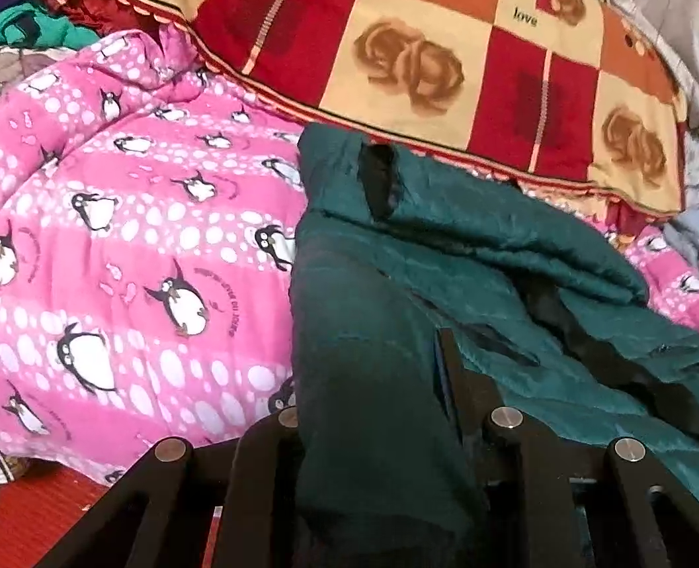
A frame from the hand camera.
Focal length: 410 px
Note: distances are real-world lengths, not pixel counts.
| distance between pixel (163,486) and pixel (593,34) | 38.7in |
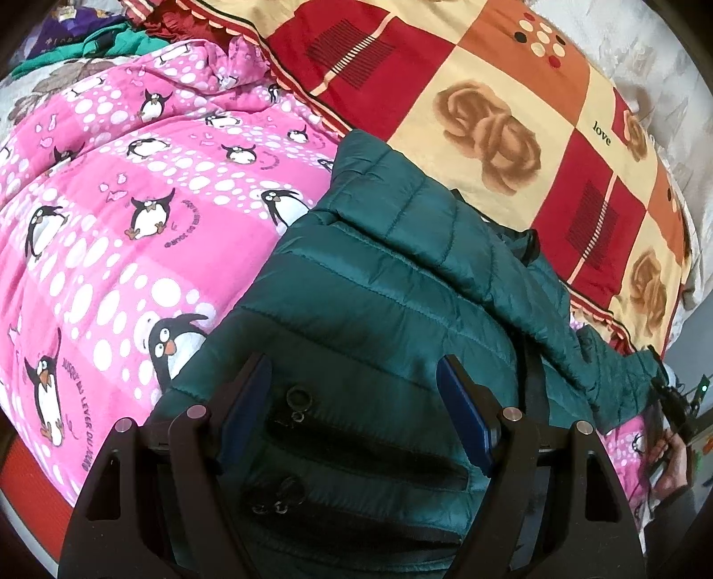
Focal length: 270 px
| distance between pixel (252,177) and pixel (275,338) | 6.9in |
